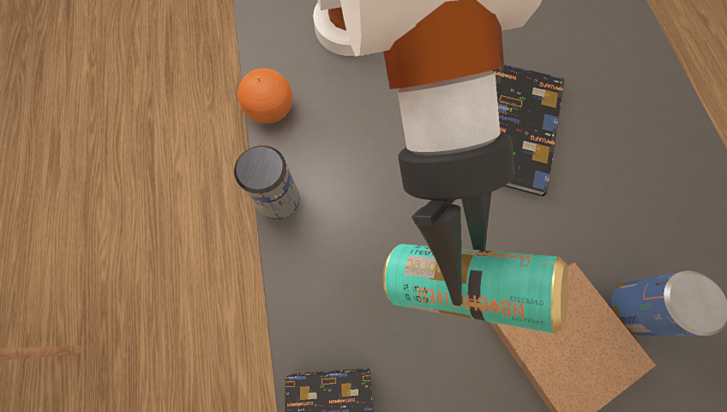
The distance between the lens and the point at (277, 183) is 0.481 m.
The box near (579, 353) is at a depth of 0.509 m.
The actual distance between the point at (615, 131) and the can near (483, 287) is close to 0.529 m.
Relative to the camera, the can near (483, 287) sits at a depth of 0.274 m.
